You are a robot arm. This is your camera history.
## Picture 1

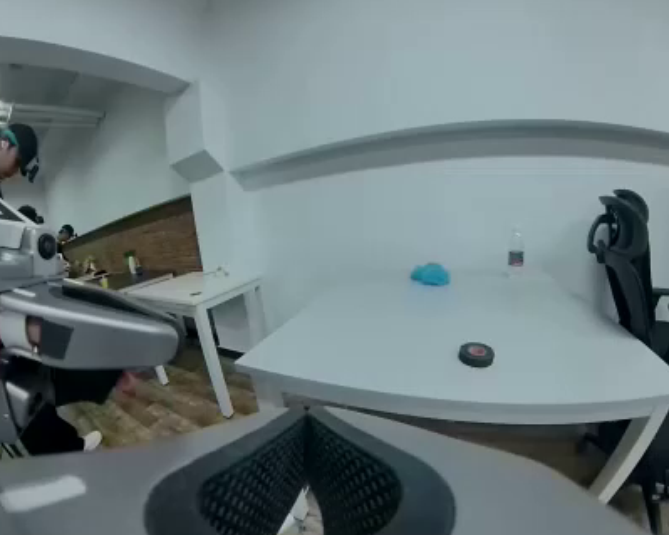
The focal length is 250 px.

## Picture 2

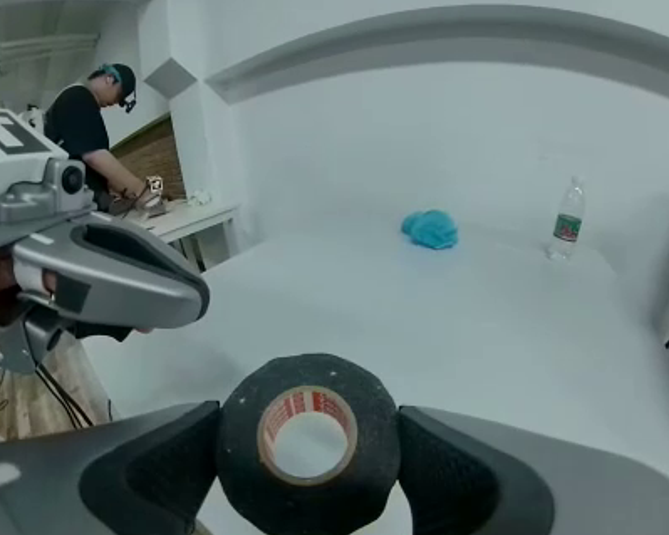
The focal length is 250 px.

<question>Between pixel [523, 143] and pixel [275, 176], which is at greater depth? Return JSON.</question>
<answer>{"answer": "pixel [275, 176]"}</answer>
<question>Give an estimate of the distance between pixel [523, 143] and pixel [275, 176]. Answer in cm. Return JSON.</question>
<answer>{"answer_cm": 117}</answer>
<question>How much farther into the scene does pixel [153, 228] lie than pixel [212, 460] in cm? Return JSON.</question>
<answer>{"answer_cm": 91}</answer>
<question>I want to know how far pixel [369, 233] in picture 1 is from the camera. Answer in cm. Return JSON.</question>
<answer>{"answer_cm": 152}</answer>
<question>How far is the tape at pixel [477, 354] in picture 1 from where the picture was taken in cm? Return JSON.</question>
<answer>{"answer_cm": 48}</answer>
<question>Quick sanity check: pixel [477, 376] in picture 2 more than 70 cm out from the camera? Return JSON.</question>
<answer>{"answer": false}</answer>
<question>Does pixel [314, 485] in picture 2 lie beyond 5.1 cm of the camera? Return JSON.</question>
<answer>{"answer": true}</answer>
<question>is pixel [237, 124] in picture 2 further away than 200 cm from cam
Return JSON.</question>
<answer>{"answer": false}</answer>
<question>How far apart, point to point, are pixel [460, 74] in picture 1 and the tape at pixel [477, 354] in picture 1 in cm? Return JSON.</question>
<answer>{"answer_cm": 132}</answer>
